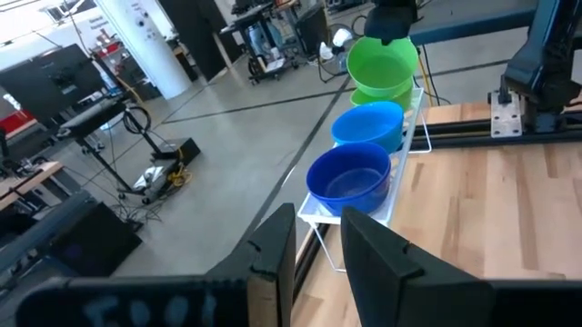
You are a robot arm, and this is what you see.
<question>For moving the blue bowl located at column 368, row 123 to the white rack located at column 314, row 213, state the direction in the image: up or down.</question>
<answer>down</answer>
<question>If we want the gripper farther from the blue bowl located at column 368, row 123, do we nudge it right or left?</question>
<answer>left</answer>
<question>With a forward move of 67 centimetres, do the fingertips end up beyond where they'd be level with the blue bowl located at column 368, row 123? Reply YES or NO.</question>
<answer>YES</answer>
